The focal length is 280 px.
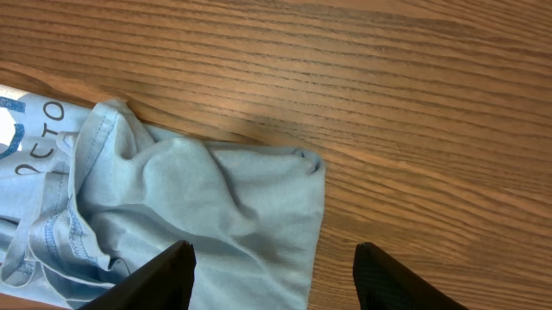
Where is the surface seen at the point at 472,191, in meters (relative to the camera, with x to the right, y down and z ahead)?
(0.168, 0.032, 0.234)

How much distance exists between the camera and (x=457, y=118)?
0.23 meters

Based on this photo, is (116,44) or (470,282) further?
(470,282)

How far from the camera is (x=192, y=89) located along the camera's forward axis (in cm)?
21.4

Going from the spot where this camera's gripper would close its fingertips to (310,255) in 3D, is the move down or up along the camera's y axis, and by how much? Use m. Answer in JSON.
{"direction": "down", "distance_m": 0.039}

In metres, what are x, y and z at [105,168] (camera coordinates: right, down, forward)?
(-0.106, 0.009, 0.176)

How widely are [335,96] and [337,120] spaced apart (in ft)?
0.06

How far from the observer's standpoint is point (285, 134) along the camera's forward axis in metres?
0.22

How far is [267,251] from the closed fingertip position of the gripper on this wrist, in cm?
10.8

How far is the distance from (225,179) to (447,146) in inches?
7.17

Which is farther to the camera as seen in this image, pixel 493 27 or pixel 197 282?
pixel 493 27

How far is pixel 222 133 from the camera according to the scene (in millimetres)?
218

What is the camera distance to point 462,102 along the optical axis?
22.8 centimetres

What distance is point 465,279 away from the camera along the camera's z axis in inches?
9.48

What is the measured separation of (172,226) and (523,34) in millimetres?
311

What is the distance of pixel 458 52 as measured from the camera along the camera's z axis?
0.22 m

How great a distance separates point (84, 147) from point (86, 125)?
0.046 ft

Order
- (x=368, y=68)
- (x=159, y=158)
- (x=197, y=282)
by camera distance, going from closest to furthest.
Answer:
(x=159, y=158), (x=197, y=282), (x=368, y=68)

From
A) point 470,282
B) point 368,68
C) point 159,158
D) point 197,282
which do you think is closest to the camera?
point 159,158

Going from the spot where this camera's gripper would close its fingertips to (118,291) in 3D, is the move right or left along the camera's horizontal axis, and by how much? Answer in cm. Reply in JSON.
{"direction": "left", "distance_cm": 3.3}

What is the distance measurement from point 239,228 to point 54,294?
14.9 cm

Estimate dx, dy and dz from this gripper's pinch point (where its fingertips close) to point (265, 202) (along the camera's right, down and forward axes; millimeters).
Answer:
(-5, -1, 98)

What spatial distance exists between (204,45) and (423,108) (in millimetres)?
181

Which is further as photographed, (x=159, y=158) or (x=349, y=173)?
(x=349, y=173)

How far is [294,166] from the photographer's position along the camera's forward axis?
0.19 meters

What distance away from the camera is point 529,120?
23.2cm

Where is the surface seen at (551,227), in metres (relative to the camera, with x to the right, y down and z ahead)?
(0.242, 0.064, 0.242)
